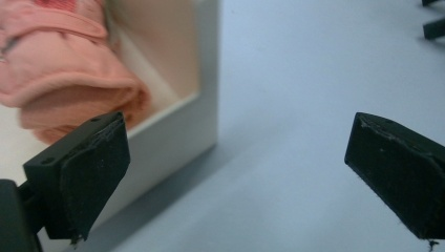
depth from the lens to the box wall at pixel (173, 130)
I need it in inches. ~5.9in
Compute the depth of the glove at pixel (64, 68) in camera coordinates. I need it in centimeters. ~14.5cm
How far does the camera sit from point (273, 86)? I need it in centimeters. ~25.9cm
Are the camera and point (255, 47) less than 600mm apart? yes
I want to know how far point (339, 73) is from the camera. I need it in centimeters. ~27.5cm
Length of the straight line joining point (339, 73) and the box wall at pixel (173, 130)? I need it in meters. ~0.224m
